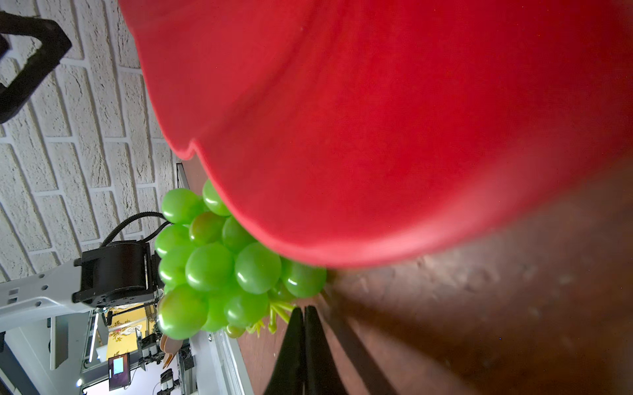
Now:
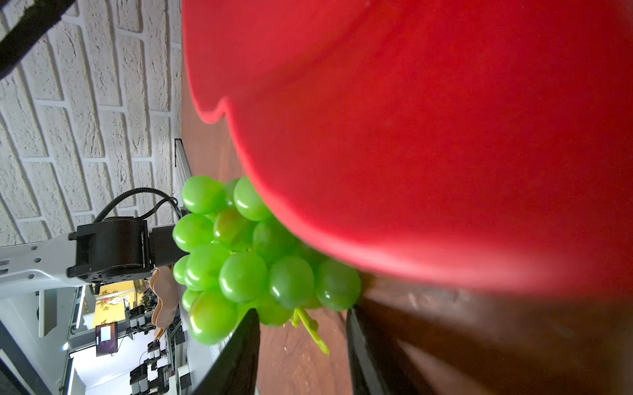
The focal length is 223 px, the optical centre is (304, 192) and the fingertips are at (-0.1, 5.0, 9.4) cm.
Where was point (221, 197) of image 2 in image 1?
[199, 207]
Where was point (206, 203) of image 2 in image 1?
[184, 213]
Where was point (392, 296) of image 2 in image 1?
[349, 283]
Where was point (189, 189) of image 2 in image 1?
[168, 201]
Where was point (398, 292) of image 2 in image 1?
[353, 279]
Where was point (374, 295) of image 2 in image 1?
[336, 284]
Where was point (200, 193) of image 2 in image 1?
[178, 204]
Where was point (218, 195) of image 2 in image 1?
[195, 204]
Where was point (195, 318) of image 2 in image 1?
[164, 313]
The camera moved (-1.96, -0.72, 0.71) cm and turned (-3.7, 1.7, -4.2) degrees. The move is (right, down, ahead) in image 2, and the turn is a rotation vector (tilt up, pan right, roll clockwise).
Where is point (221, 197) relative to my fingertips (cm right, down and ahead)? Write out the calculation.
Match in image 1: (199, 207)
Lens distortion: small
Without the rotation = (199, 207) rotated by (3.7, -1.7, 4.2) degrees = (191, 185)
Disparity in x = 191 - 221 = -30 px
Pixels from centre = 191 - 304 = -113 px
Depth = (focal length * move right - pixels from centre * move ahead) / disparity = (223 * (-1.96) - (-113) * 0.71) / (-30) = (-437.08 - (-80.23)) / (-30) = -356.85 / (-30) = 11.9 cm
Right of the camera = (x - centre x) * depth / focal length = (221 - 304) * 11.9 / 223 = -4.4 cm
Down from the camera = (y - centre y) * depth / focal length = (197 - 192) * 11.9 / 223 = 0.3 cm
From the fingertips = (right, down, depth) - fingertips = (-4.4, 0.3, 11.9) - (-0.1, 5.0, 9.4) = (-4.3, -4.7, 2.5) cm
Between the fingers? no
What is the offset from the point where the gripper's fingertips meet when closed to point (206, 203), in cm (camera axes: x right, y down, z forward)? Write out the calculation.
Match in image 1: (184, 213)
Lens distortion: small
Without the rotation = (184, 213) rotated by (3.7, -1.7, 4.2) degrees = (175, 190)
Disparity in x = 175 - 206 = -31 px
Pixels from centre = 175 - 304 = -129 px
Depth = (focal length * move right - pixels from centre * move ahead) / disparity = (223 * (-1.96) - (-129) * 0.71) / (-31) = (-437.08 - (-91.59)) / (-31) = -345.49 / (-31) = 11.1 cm
Right of the camera = (x - centre x) * depth / focal length = (206 - 304) * 11.1 / 223 = -4.9 cm
Down from the camera = (y - centre y) * depth / focal length = (203 - 192) * 11.1 / 223 = 0.5 cm
From the fingertips = (right, down, depth) - fingertips = (-4.9, 0.5, 11.1) - (-0.1, 5.0, 9.4) = (-4.8, -4.5, 1.7) cm
Between the fingers? no
